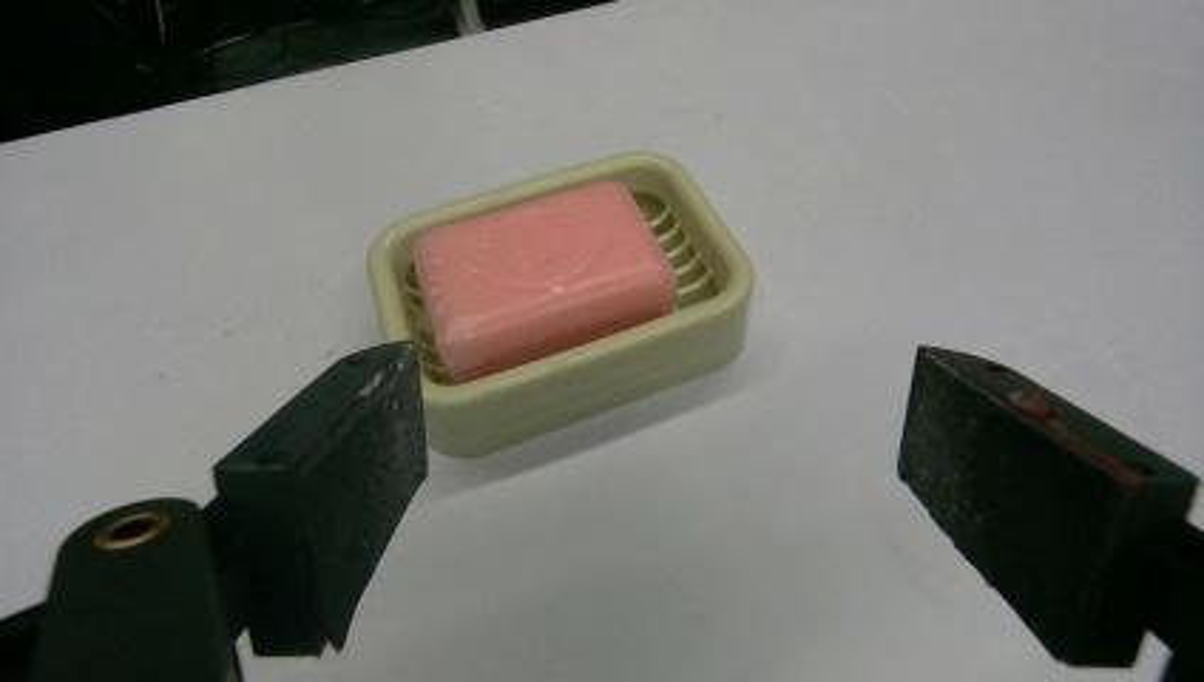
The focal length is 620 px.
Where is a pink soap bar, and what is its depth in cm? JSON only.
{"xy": [546, 274], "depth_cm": 19.1}
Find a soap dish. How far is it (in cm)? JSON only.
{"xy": [495, 410], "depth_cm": 18.9}
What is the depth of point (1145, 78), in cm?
30.9
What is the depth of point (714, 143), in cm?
29.0
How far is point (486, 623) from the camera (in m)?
0.177
